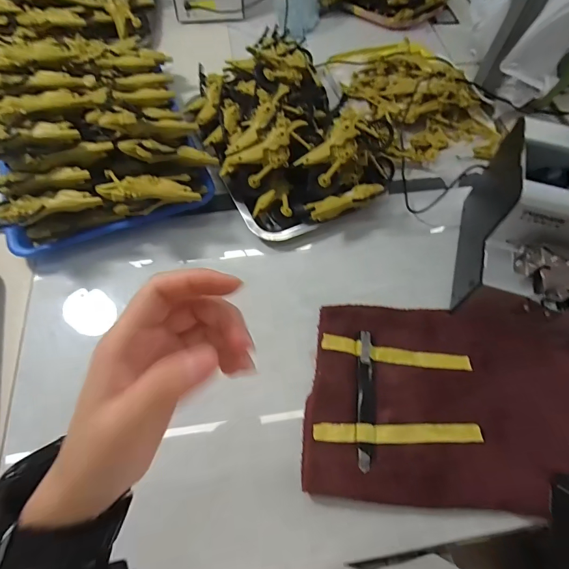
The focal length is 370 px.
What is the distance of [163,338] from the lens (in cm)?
19.4

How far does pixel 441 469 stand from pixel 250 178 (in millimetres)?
379

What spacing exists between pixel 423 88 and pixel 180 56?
16.60 inches

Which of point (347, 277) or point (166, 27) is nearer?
point (347, 277)

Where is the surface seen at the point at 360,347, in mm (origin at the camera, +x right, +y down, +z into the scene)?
(82, 68, 395)

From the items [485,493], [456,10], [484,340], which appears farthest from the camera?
[456,10]

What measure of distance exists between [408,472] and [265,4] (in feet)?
2.56

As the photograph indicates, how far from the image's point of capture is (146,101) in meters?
0.45

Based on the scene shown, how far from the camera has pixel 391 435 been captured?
1.183 ft

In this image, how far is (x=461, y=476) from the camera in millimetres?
344

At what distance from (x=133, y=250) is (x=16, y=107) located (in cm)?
18.9

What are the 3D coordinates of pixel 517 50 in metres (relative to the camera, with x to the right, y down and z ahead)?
(0.325, -0.327, 0.513)

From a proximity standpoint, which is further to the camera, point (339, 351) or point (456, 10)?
point (456, 10)

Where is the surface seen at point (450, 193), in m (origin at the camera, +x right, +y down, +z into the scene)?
(0.233, -0.128, 0.514)

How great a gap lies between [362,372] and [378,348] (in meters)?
0.03

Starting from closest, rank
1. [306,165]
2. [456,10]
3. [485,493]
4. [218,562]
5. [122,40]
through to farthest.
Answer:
[218,562] < [485,493] < [306,165] < [122,40] < [456,10]

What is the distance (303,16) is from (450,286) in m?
0.58

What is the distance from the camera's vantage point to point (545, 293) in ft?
1.18

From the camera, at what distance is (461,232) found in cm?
47.4

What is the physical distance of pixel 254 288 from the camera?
44.5cm

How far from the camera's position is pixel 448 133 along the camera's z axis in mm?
561

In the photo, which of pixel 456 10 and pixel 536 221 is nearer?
pixel 536 221

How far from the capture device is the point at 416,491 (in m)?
0.34
